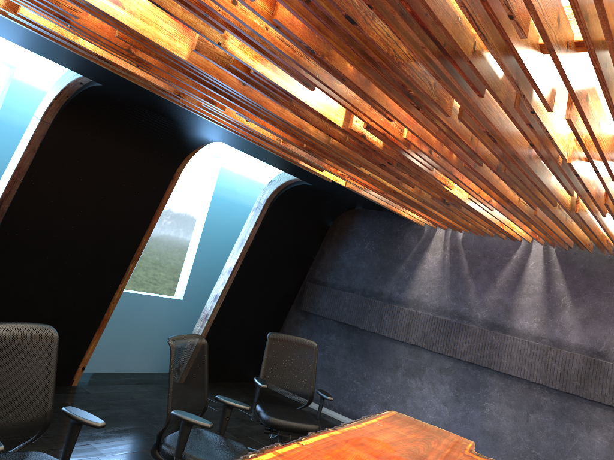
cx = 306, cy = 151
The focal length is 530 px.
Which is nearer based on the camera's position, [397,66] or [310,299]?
[397,66]

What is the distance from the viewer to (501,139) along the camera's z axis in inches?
129

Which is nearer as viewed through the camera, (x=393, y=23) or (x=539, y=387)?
(x=393, y=23)

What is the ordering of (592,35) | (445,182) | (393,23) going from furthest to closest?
(445,182)
(393,23)
(592,35)

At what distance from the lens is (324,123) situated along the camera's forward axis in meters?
3.89

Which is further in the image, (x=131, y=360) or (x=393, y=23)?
(x=131, y=360)

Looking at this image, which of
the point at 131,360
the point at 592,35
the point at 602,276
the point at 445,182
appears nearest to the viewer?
the point at 592,35

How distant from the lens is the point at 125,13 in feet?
9.20

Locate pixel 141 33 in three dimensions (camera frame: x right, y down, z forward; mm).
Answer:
(-907, -648, 2886)

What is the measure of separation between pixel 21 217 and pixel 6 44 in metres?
2.01

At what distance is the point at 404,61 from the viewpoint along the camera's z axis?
8.26 ft

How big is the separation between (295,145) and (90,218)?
2.51m

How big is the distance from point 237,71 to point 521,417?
558 centimetres

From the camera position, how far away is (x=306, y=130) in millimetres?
4067

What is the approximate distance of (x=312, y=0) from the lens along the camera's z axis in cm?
208

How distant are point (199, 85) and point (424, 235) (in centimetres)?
498

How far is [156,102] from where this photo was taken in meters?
4.81

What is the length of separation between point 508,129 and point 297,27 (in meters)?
1.51

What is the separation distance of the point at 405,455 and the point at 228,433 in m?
2.74

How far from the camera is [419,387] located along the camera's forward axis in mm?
7001

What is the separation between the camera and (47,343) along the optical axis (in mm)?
3112

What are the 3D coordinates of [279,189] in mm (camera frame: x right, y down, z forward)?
(-394, 543, 7435)

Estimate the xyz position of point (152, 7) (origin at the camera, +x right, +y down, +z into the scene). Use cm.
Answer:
(-86, -80, 293)
